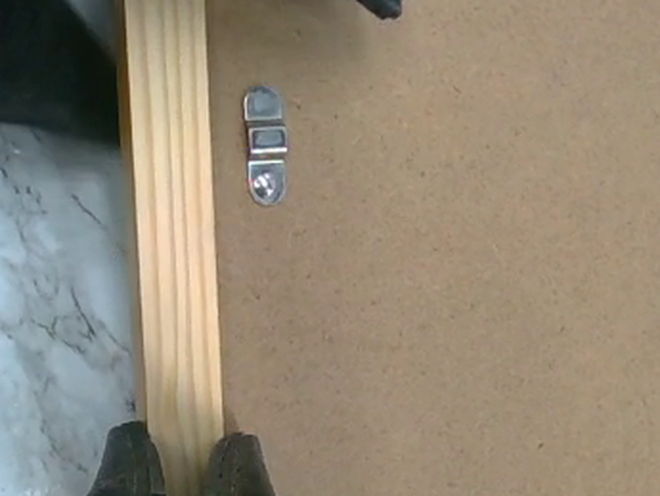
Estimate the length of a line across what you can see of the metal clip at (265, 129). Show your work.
Physical size ≈ 2.8 cm
Edges: (263, 86), (270, 203)
Apparent size = sqrt((270 - 263)^2 + (203 - 86)^2) = 117 px
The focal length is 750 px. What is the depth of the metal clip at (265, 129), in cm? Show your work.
Distance = focal length * physical size / apparent size = 750 * 2.8 / 117 = 17.9 cm
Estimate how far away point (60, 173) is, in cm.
19.3
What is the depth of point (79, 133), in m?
0.168
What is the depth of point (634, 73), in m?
0.202
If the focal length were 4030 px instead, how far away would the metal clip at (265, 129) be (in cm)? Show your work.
Distance = focal length * physical size / apparent size = 4030 * 2.8 / 117 = 96.4 cm
